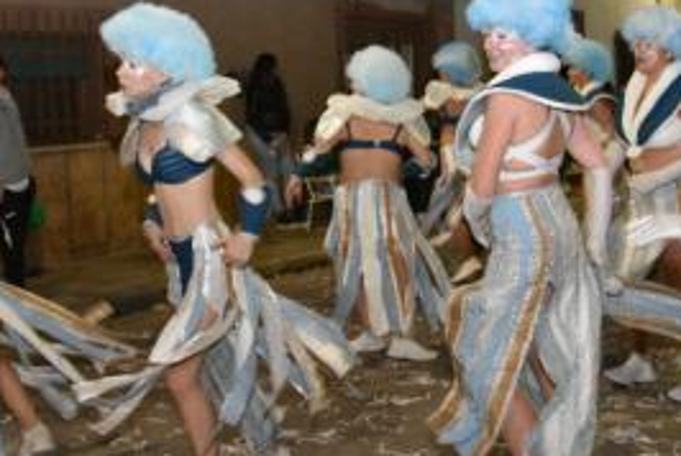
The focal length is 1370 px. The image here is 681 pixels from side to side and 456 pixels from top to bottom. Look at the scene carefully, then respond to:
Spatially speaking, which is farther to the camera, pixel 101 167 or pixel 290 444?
pixel 101 167

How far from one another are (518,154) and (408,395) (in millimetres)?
2871

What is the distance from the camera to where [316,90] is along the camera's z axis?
58.9 ft

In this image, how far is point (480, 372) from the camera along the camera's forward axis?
4823 millimetres

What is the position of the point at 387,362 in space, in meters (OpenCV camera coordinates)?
(0.29, 0.81, 8.29)

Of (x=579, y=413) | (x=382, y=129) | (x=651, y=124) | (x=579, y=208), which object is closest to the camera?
(x=579, y=413)

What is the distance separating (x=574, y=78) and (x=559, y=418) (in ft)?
12.3

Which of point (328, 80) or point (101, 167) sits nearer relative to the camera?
point (101, 167)

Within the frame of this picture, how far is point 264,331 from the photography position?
563cm

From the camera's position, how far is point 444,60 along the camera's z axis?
375 inches

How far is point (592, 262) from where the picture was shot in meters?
4.99

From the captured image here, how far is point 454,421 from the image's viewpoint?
16.6 feet

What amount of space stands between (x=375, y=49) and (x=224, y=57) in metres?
8.27

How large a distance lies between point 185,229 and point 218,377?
0.65 meters

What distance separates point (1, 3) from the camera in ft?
42.0

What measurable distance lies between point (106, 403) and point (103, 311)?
1.09 meters

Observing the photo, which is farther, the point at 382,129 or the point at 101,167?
the point at 101,167

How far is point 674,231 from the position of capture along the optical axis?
12.0 feet

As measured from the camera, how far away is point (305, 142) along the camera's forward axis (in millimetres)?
17499

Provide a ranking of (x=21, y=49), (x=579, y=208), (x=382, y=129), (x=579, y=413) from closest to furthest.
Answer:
1. (x=579, y=413)
2. (x=382, y=129)
3. (x=21, y=49)
4. (x=579, y=208)

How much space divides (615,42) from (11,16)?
1608cm

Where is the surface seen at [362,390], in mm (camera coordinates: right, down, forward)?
(124, 892, 7570)

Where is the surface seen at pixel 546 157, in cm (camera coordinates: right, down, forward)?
(74, -25, 486)
